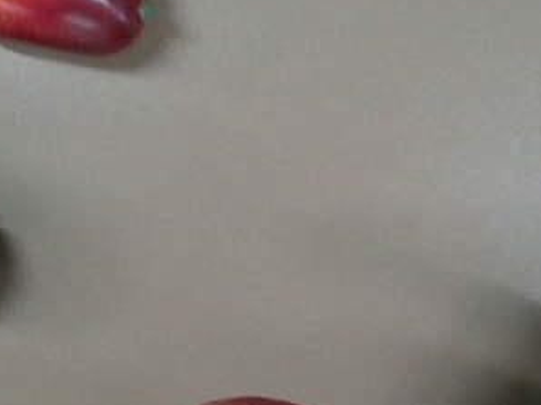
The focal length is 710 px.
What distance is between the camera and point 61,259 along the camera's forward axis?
15.23 inches

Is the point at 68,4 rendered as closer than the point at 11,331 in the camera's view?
Yes

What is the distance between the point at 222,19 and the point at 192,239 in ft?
0.378

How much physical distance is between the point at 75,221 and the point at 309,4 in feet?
0.548

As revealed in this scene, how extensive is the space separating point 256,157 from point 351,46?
0.075 m

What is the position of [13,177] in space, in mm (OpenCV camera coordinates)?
(-137, -13, 383)

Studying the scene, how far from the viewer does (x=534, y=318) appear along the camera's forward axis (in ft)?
1.266

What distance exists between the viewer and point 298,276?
1.265ft

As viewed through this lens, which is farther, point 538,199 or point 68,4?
point 538,199

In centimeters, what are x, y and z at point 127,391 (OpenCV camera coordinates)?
(-8.1, 10.7, 39.4)

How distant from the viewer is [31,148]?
381mm

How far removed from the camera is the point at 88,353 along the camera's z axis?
1.286 feet

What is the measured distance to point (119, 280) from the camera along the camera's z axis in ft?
1.271

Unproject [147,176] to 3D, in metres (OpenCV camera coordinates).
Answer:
(-0.065, -0.013, 0.381)

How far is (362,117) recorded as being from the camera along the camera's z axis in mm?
376

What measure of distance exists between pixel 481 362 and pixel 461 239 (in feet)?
0.234

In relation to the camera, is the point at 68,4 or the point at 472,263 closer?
the point at 68,4

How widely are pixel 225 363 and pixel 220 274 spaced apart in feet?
0.169

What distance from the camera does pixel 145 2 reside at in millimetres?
340

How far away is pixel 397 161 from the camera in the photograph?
0.378 metres

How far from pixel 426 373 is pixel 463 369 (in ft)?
0.068
